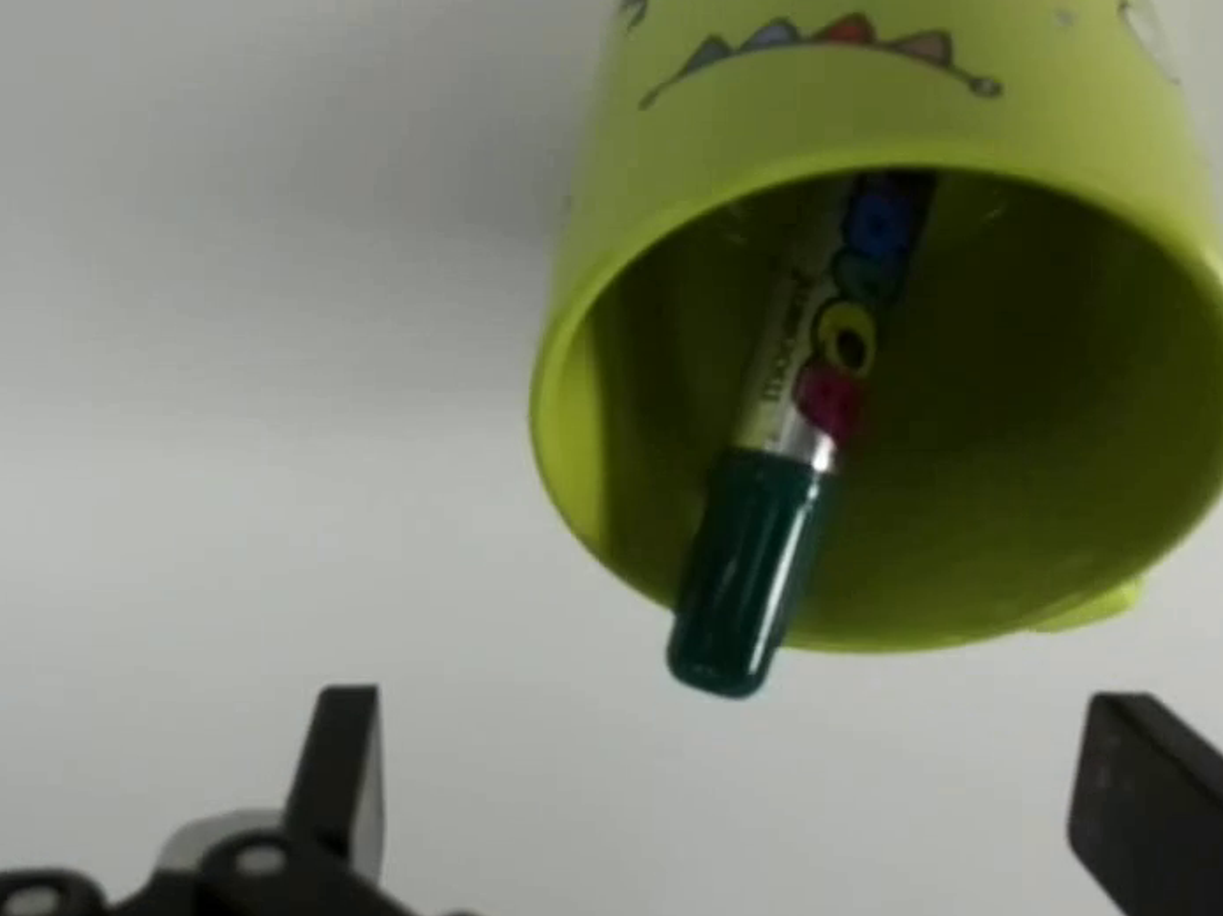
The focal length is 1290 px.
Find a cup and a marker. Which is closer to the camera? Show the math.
Cup: at (811, 59), depth ≈ 15.7 cm
Marker: at (850, 252), depth ≈ 19.3 cm
Depths: 15.7 < 19.3
Closer to the camera: cup
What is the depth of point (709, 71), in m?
0.16
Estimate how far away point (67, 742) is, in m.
0.46
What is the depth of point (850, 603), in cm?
20.3
